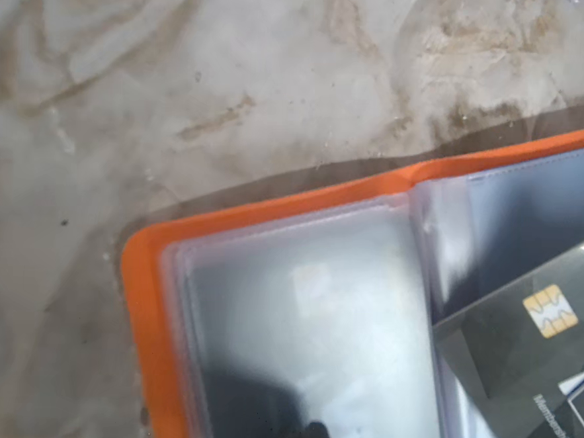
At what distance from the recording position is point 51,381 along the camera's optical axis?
92 millimetres

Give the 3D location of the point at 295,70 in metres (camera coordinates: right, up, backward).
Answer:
(0.001, 0.033, -0.105)

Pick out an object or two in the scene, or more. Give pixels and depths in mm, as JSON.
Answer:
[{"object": "black Vip credit card", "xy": [567, 381], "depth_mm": 108}, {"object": "orange card holder", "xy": [149, 332], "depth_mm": 94}]

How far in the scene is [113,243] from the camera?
9.4 centimetres

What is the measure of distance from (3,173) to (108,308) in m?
0.032

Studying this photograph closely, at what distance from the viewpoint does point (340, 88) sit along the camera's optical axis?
0.109 metres

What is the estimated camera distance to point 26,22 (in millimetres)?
85

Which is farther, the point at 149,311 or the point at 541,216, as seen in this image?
the point at 541,216

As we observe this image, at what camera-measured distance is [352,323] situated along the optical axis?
104 mm

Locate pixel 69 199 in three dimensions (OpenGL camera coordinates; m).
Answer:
(-0.045, 0.004, -0.090)

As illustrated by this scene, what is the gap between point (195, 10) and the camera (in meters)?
0.096

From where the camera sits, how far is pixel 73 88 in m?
0.089

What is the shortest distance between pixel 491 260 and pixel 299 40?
2.84 inches

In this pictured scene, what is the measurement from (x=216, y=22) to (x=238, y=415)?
0.080 m

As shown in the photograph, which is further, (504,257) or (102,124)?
(504,257)

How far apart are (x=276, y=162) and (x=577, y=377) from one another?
87mm

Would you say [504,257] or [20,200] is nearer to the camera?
[20,200]

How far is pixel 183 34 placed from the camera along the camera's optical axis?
95 mm
